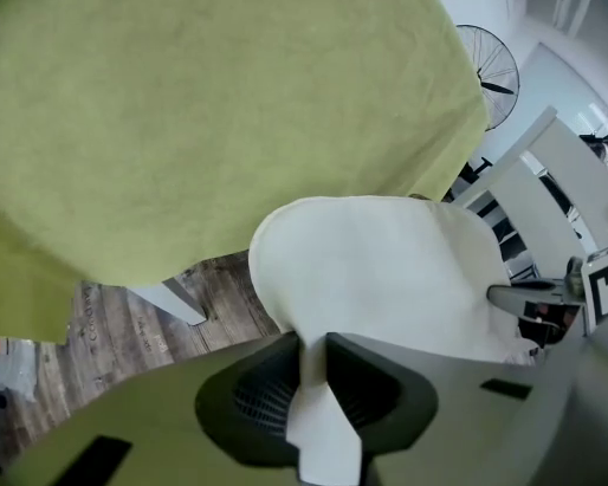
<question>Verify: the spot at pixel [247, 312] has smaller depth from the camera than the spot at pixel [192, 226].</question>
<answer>No.</answer>
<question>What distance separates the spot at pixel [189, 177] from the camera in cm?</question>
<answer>11.9</answer>
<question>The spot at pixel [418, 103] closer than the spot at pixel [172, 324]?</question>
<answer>Yes.</answer>
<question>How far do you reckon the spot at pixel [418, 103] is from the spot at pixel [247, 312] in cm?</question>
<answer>71.0</answer>
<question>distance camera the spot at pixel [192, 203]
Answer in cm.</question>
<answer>14.1</answer>
